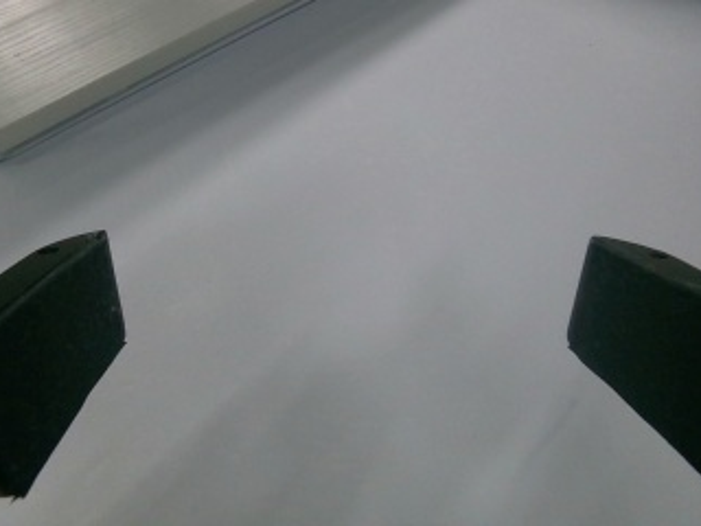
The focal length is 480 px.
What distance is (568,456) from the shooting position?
135mm

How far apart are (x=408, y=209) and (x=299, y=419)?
85 mm

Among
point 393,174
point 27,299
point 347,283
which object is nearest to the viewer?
point 27,299

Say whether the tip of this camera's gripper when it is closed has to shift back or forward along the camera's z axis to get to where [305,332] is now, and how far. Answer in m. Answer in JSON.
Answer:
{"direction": "forward", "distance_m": 0.038}

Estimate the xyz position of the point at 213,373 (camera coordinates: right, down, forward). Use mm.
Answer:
(-41, 33, 141)

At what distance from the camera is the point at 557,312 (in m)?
0.158

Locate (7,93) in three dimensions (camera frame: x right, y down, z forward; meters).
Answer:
(-0.140, -0.069, 0.182)

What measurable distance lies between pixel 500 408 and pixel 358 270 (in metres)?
0.061

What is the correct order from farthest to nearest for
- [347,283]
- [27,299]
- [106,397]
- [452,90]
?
[452,90] → [347,283] → [106,397] → [27,299]

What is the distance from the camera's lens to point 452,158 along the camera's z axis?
193mm

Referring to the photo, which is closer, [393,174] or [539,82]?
[393,174]

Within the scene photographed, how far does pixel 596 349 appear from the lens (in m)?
0.092

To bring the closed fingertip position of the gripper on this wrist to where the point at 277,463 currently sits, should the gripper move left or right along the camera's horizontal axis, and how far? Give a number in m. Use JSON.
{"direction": "left", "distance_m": 0.021}

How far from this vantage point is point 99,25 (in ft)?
0.682

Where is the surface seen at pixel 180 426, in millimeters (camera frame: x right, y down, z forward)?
(-49, 47, 132)

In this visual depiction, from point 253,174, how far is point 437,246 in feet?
0.248

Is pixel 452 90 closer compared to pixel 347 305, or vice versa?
pixel 347 305

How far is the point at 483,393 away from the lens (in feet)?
0.468

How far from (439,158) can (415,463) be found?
0.115 meters

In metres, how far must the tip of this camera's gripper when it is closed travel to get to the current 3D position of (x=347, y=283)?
0.048

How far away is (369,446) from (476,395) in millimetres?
35

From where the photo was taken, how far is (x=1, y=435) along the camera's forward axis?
6.0cm

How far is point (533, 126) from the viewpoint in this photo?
0.205 m

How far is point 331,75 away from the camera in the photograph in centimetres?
21.8

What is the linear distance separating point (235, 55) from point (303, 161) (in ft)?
0.249

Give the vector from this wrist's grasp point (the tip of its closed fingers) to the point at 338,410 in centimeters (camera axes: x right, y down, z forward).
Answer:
(-0.5, 4.1, 2.5)
